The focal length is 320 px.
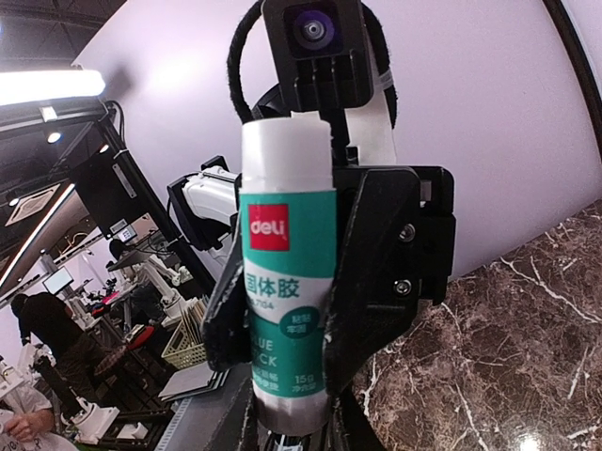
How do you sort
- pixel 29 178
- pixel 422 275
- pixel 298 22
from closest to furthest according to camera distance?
pixel 298 22
pixel 422 275
pixel 29 178

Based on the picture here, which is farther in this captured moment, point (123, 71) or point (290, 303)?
point (123, 71)

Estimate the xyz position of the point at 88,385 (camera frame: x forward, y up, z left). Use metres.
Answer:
(2.092, -1.330, 1.692)

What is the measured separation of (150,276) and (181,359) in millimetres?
508

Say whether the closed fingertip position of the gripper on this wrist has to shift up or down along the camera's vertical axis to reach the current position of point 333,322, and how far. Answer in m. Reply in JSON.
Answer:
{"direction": "up", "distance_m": 0.031}

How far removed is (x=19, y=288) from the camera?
2.404m

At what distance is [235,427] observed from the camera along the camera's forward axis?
6.5cm

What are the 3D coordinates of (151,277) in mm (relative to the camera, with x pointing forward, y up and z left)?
(1271, -219, 594)

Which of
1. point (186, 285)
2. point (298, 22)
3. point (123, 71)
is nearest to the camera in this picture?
point (298, 22)

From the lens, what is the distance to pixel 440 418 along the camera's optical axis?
1.185 feet

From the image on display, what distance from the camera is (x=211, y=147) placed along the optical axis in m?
0.663

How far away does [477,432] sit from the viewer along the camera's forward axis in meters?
0.307

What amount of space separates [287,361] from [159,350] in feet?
9.891

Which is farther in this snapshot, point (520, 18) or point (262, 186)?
point (520, 18)

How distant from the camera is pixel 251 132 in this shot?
2.88 inches

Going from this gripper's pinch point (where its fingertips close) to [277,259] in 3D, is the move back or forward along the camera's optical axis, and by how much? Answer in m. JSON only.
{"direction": "back", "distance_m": 0.023}

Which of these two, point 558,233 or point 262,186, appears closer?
point 262,186

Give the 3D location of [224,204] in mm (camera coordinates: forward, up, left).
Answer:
(370, 25, 79)

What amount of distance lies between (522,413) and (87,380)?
2910mm

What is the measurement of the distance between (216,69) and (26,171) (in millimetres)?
4336

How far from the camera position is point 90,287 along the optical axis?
3.064m

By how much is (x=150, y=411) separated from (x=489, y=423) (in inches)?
31.79

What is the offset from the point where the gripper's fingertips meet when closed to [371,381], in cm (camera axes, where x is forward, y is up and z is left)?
(41.4, -22.0, -13.8)

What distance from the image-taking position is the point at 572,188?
1.758ft

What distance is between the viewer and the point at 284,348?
73mm

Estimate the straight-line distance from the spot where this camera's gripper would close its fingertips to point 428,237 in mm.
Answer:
83

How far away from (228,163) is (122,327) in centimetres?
329.8
